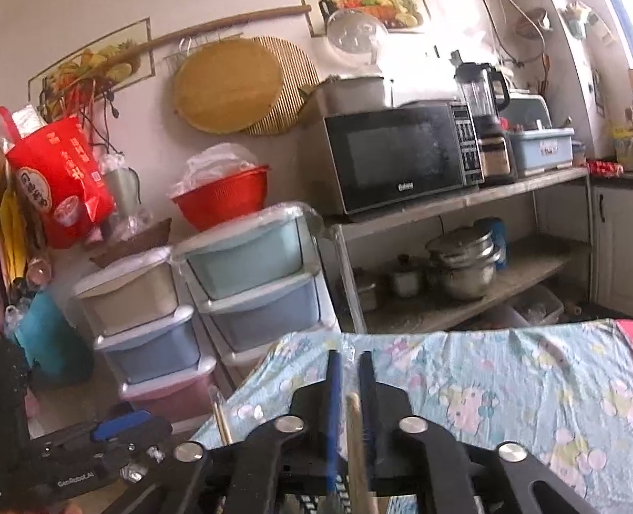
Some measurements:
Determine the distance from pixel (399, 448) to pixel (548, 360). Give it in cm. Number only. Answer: 49.8
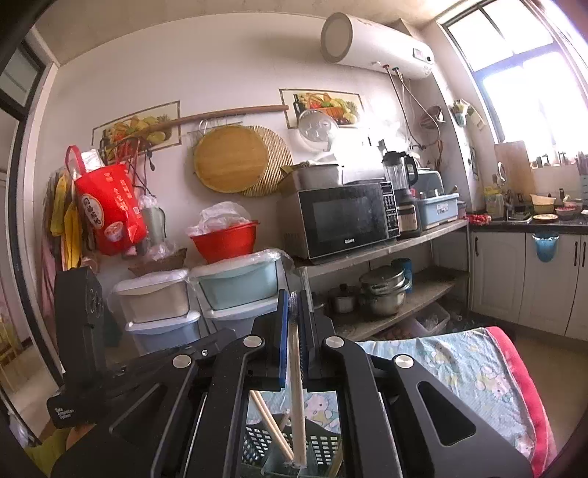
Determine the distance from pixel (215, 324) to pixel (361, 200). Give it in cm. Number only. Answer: 75.8
